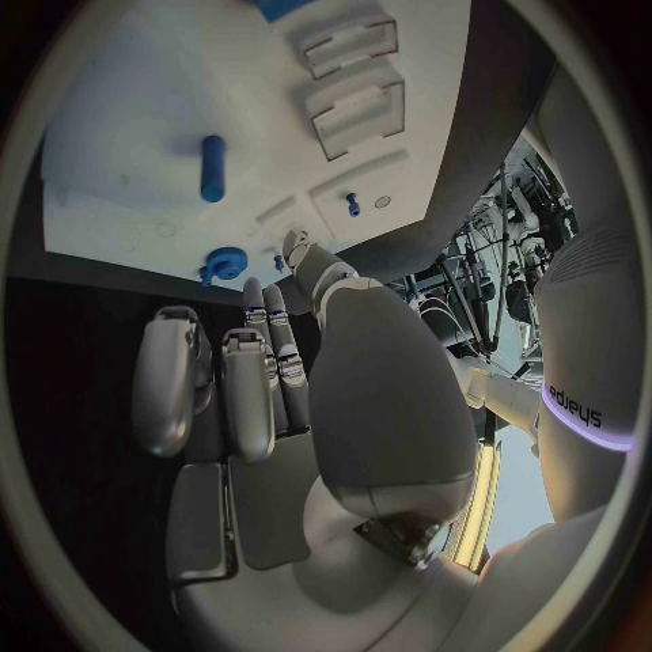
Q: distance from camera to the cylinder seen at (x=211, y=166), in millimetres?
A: approximately 82 mm
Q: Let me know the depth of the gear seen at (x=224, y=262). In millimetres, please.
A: approximately 230 mm
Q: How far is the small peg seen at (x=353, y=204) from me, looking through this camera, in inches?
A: approximately 7.3 in
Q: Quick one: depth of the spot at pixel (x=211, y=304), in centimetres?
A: approximately 40.0 cm
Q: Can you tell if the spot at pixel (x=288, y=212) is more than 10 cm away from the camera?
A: yes
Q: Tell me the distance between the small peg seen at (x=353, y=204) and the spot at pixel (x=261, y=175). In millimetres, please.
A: approximately 101 mm
